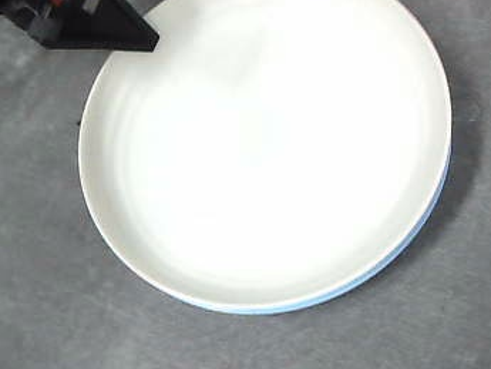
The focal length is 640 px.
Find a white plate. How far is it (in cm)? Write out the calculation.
Pixel: (264, 157)
Edges: (80, 138), (449, 138)
Apparent size = 449 - 80 = 369 px
Actual size: about 21.0 cm
Depth = focal length * actual size / apparent size = 640 * 21.0 / 369 = 36.4 cm
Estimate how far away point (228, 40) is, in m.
0.402
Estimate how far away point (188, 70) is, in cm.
40.7
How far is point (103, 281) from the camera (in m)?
0.388
